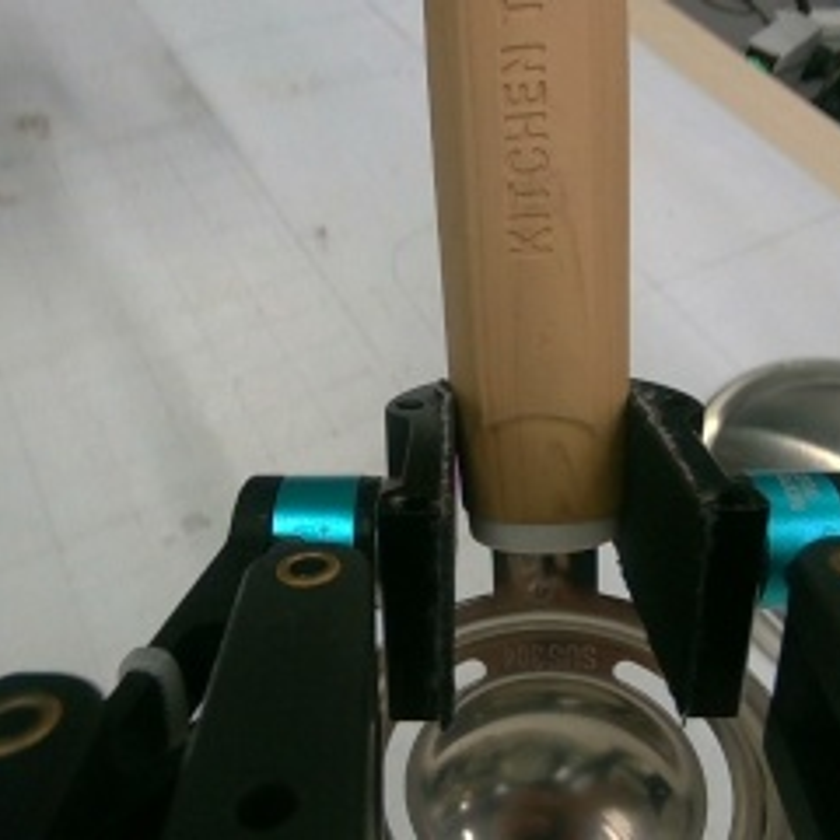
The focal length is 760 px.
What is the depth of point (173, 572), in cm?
23.6
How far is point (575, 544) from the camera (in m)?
0.086
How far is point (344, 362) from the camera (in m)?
0.291
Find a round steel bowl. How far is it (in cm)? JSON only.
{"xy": [810, 414], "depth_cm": 28.8}
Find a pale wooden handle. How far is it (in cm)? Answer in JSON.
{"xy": [526, 57], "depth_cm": 8.5}
